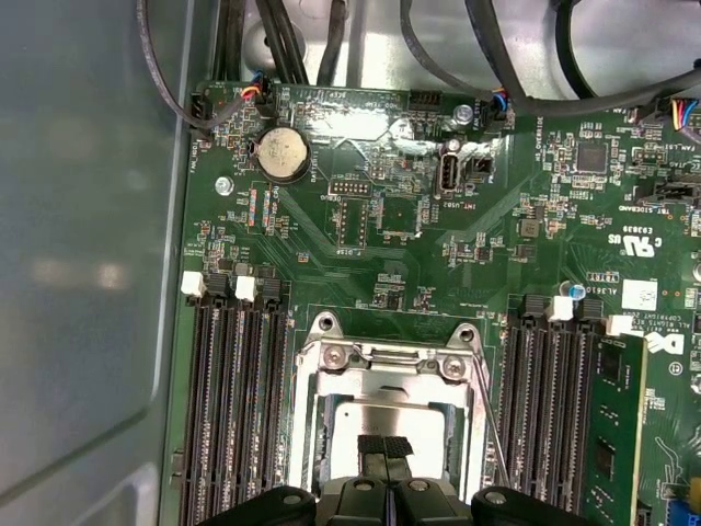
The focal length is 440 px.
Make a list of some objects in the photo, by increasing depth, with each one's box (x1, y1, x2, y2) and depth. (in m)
1. black cable: [464, 0, 701, 116], 0.120 m
2. black cable: [136, 0, 245, 129], 0.162 m
3. green motherboard: [160, 84, 701, 526], 0.171 m
4. black RAM slot: [231, 306, 262, 505], 0.172 m
5. black RAM slot: [208, 306, 235, 517], 0.173 m
6. black RAM slot: [258, 306, 287, 491], 0.173 m
7. black RAM slot: [214, 308, 238, 514], 0.174 m
8. black cable: [555, 0, 597, 99], 0.176 m
9. black cable: [267, 0, 309, 84], 0.187 m
10. black cable: [256, 0, 294, 83], 0.188 m
11. black cable: [317, 0, 347, 87], 0.190 m
12. black cable: [212, 0, 231, 80], 0.192 m
13. black cable: [226, 0, 245, 81], 0.194 m

